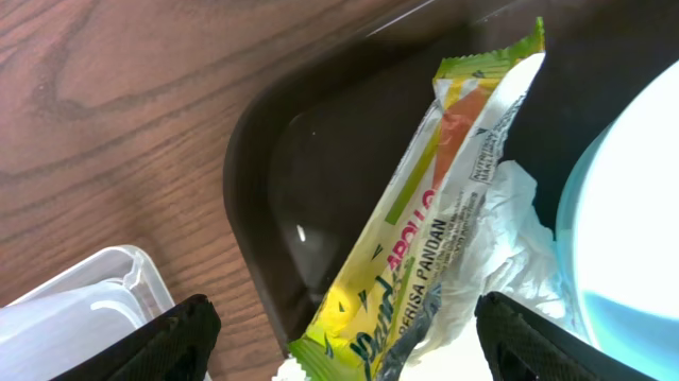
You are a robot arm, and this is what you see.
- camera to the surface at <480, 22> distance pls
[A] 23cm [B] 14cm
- [B] 14cm
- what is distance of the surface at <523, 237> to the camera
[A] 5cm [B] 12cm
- [B] 12cm
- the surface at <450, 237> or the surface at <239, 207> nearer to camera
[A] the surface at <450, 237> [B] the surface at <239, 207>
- [A] the surface at <450, 237>
